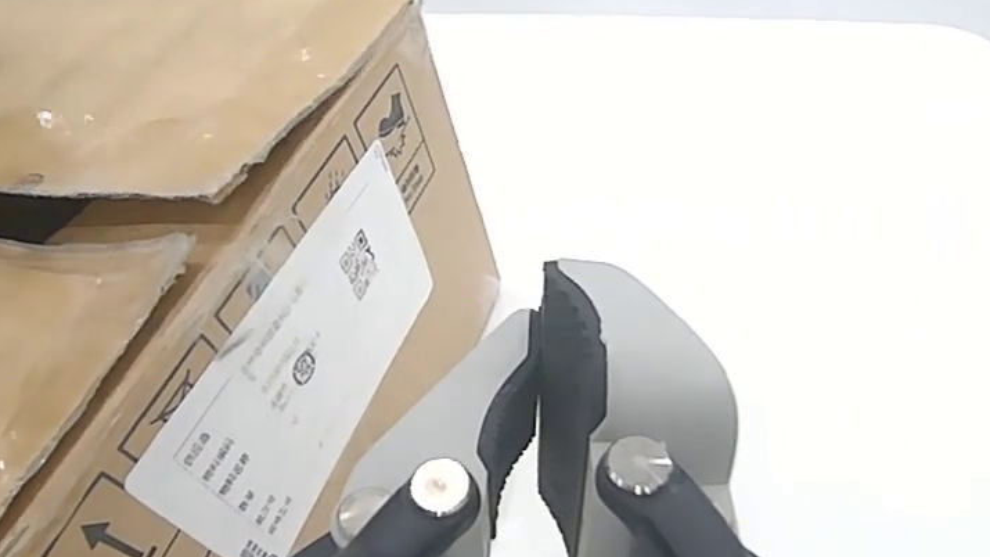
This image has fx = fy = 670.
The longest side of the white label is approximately 125 mm.
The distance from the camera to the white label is 201 mm.
